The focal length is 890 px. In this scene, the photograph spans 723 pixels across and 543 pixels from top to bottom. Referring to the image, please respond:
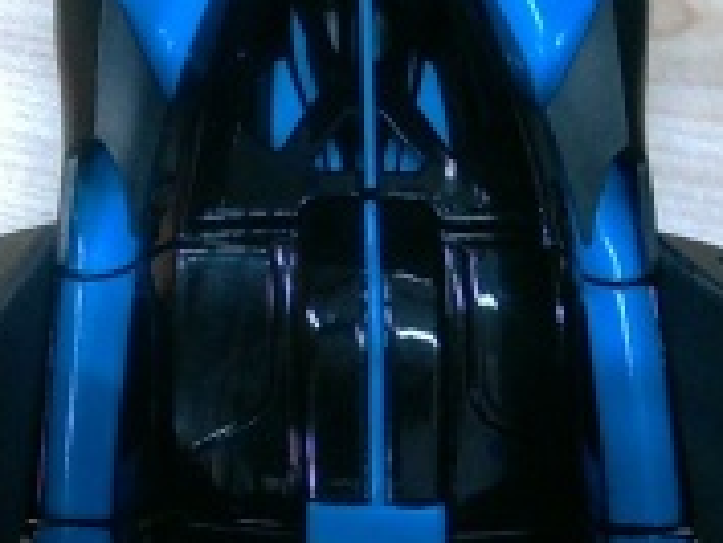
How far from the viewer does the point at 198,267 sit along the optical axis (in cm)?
8.1

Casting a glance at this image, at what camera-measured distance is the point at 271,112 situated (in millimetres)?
85

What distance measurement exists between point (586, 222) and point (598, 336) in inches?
0.41

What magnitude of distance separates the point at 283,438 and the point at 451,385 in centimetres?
1.6

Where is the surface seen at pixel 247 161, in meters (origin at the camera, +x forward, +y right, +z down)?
(0.084, -0.011, -0.011)

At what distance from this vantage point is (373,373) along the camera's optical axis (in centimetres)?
7.9

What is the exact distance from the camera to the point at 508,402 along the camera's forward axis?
0.268 ft

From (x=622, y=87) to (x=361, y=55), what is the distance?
0.080 feet

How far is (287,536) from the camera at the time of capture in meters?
0.077

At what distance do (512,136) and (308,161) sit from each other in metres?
0.019

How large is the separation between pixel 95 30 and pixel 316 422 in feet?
0.138

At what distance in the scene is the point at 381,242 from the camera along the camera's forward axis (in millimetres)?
82

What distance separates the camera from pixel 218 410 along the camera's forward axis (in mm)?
79

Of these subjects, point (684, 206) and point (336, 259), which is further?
point (684, 206)

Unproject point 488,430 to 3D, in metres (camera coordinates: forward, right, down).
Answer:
(0.081, 0.011, 0.014)

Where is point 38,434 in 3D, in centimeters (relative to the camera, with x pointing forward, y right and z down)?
(7.7, -2.9, 1.5)

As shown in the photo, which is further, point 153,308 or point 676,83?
point 676,83

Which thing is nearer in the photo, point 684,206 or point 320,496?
point 320,496

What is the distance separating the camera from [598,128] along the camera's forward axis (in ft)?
0.279

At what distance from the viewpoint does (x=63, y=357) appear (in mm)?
77
